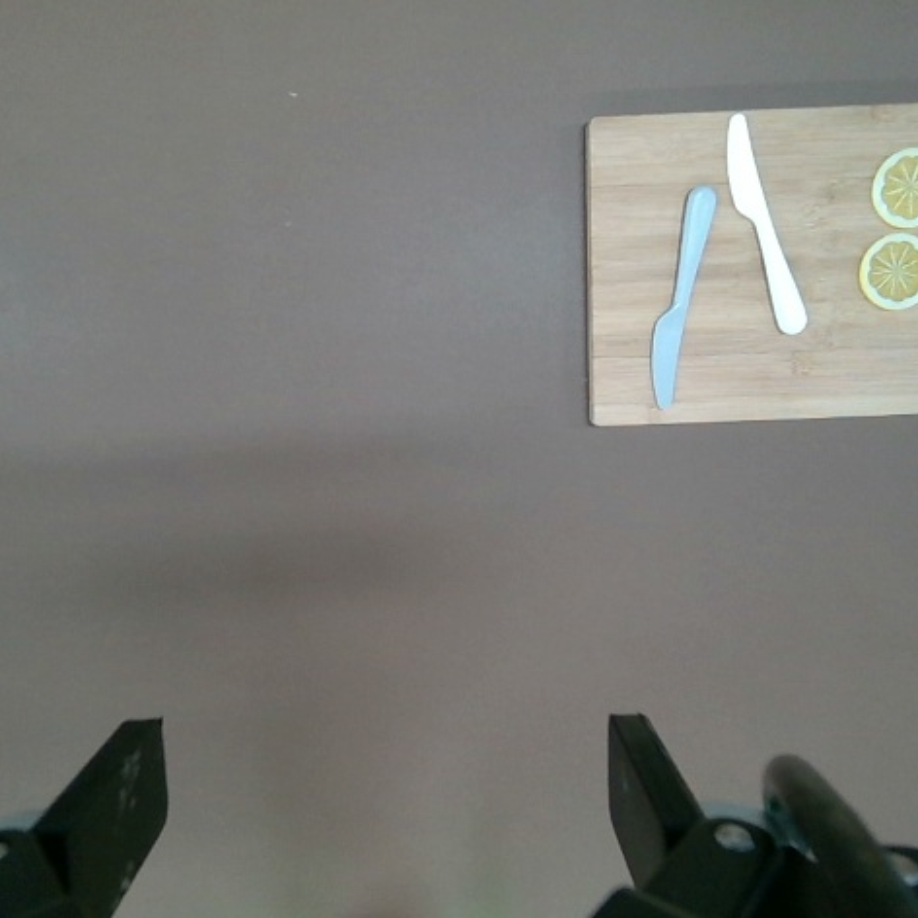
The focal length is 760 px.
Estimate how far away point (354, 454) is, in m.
0.625
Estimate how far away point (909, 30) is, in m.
0.570
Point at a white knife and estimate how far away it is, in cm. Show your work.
Location: (740, 160)
Endpoints: (729, 126), (794, 334)
Size in the image = sqrt((794 - 729)^2 + (334 - 126)^2) = 218 px
Physical size ≈ 16.9 cm
Depth = focal length * physical size / size in the image = 760 * 16.9 / 218 = 58.9 cm
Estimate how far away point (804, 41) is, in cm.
57.2
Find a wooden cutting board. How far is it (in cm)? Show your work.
Location: (862, 358)
Endpoints: (800, 109), (812, 416)
Size in the image = sqrt((812 - 800)^2 + (416 - 109)^2) = 307 px
Physical size ≈ 23.8 cm
Depth = focal length * physical size / size in the image = 760 * 23.8 / 307 = 58.9 cm
